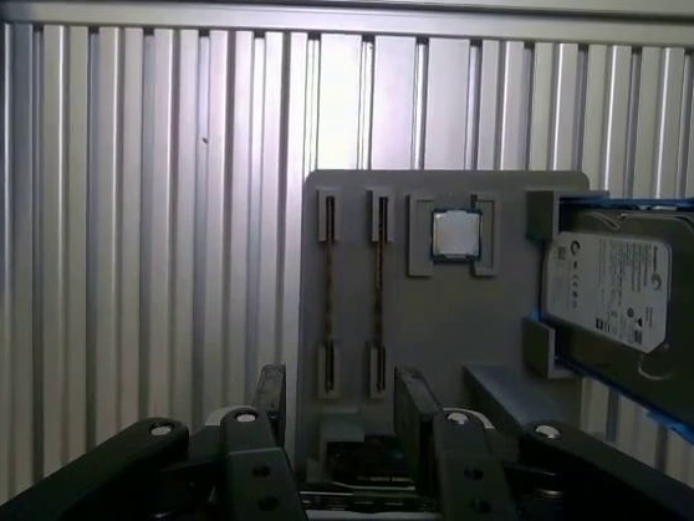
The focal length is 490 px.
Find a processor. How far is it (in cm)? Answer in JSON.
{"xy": [454, 236], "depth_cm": 34.4}
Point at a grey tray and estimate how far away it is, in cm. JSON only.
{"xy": [429, 336], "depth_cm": 35.8}
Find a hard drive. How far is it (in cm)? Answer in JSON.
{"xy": [610, 290], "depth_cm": 27.8}
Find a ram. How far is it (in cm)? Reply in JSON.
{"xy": [328, 299], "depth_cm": 35.4}
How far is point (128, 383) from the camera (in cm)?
36.4
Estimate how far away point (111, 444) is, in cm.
9.6
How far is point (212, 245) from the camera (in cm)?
36.0
